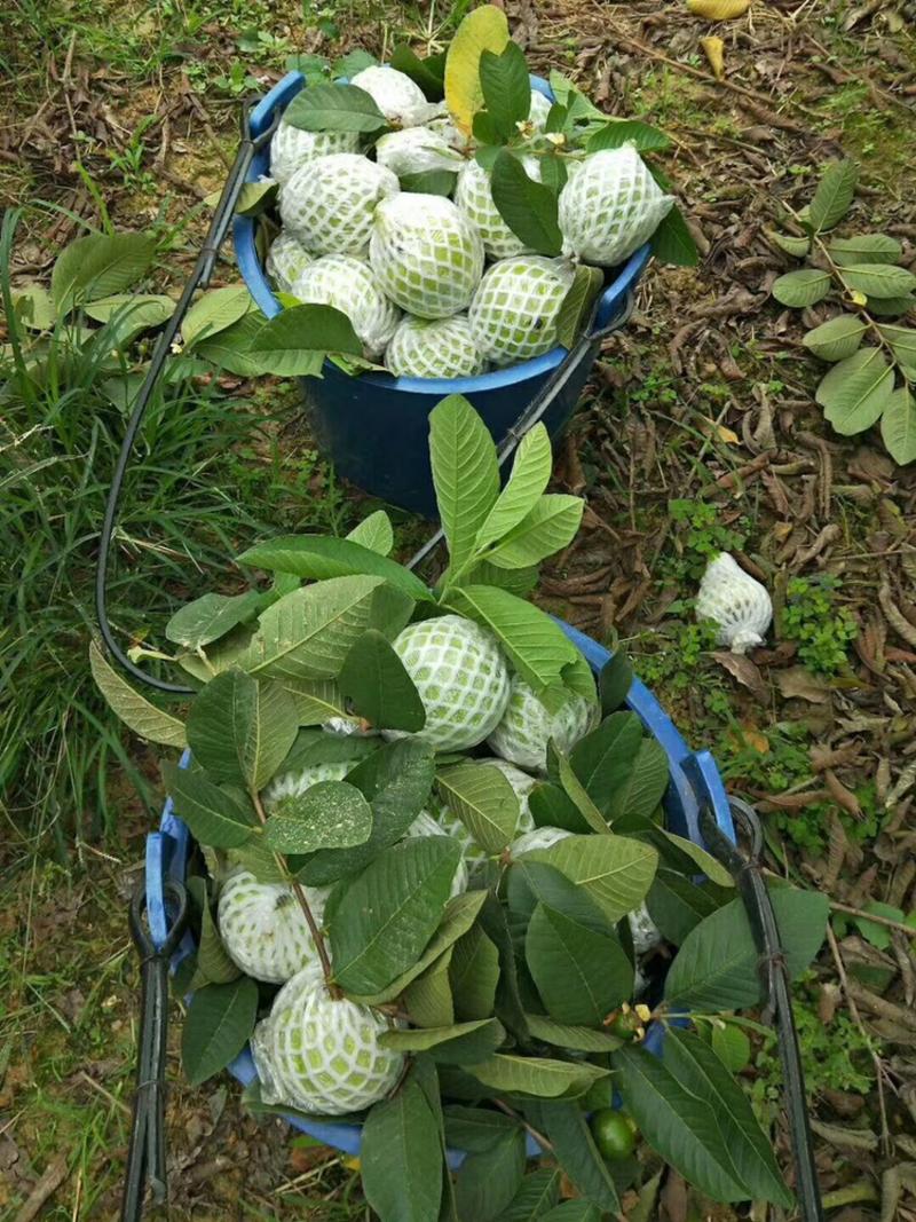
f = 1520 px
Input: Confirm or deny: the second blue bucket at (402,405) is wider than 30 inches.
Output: no
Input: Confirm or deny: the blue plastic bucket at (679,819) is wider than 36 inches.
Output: no
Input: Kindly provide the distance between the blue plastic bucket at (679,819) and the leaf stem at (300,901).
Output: around 11.0 inches
